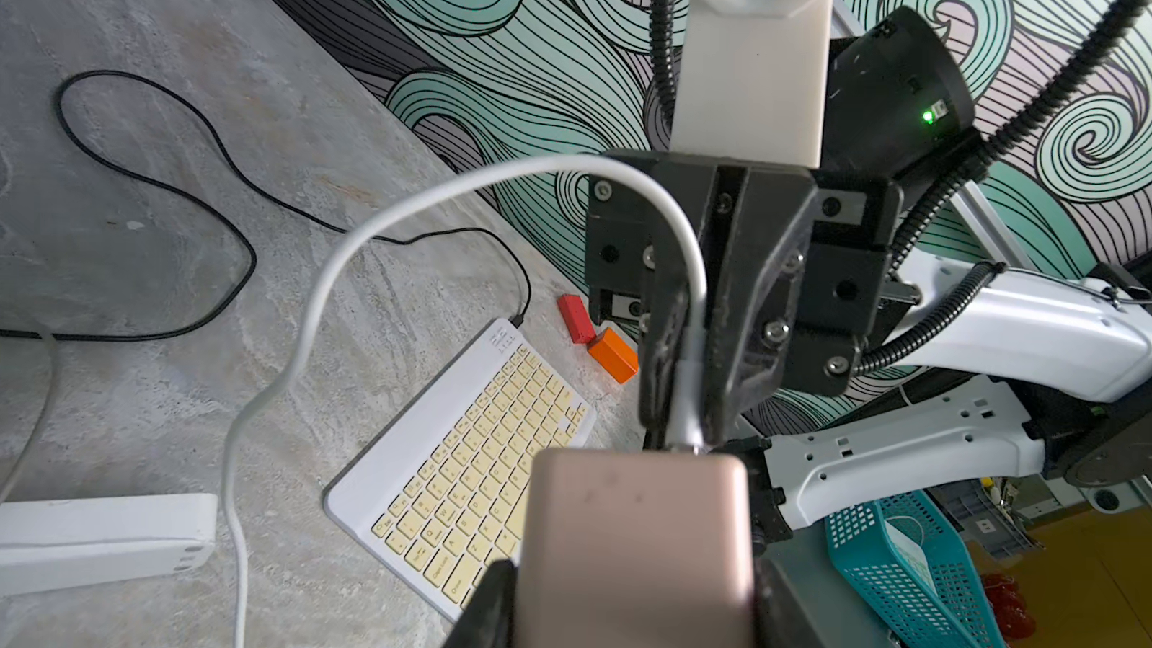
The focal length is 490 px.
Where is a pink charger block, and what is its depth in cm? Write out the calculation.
Position in the image: (634, 563)
Edge pixels: (515, 589), (754, 589)
Size in the image = 754 - 515 = 239 px
Real size ≈ 4.2 cm
Distance from the camera = focal length · real size / size in the image = 490 · 4.2 / 239 = 8.6 cm
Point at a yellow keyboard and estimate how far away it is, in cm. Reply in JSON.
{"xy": [473, 465], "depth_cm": 40.3}
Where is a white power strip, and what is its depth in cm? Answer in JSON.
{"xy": [77, 538], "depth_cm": 21.2}
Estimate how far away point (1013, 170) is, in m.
0.549
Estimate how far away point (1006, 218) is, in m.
0.573
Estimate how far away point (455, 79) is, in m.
0.629
